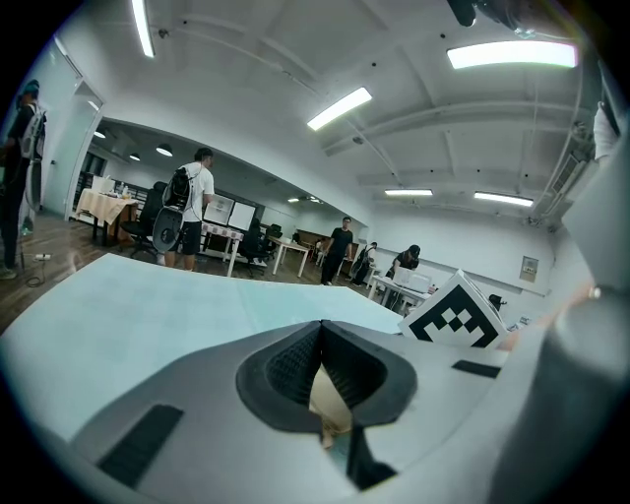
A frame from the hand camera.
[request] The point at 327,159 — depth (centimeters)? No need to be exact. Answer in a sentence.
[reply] Looking through the camera, the point at 327,159 is about 368 cm away.
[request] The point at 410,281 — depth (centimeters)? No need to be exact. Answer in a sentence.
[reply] Looking through the camera, the point at 410,281 is about 172 cm away.
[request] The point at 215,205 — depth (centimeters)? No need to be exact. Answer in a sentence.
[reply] Looking through the camera, the point at 215,205 is about 206 cm away.
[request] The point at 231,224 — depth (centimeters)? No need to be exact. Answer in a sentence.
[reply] Looking through the camera, the point at 231,224 is about 206 cm away.
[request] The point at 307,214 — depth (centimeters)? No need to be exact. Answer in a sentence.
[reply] Looking through the camera, the point at 307,214 is about 545 cm away.
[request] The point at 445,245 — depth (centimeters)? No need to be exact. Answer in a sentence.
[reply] Looking through the camera, the point at 445,245 is about 337 cm away.
